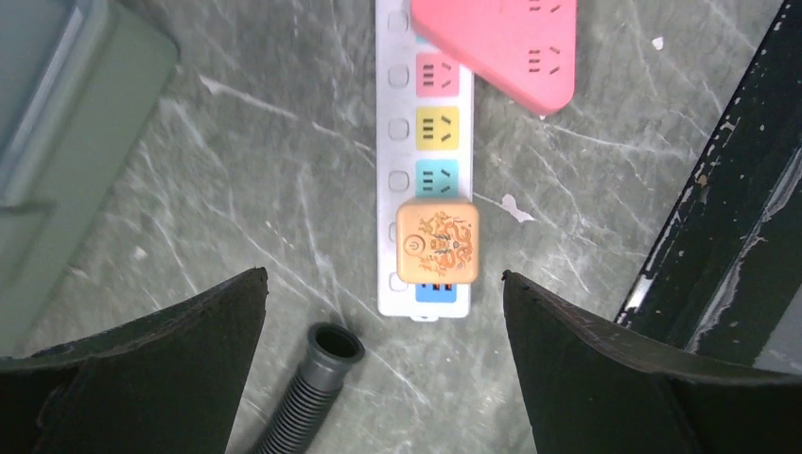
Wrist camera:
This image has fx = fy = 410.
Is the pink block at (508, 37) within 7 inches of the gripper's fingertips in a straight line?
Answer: no
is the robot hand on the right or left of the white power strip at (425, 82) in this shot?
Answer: left
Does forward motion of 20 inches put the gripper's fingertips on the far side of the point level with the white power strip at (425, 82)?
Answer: yes
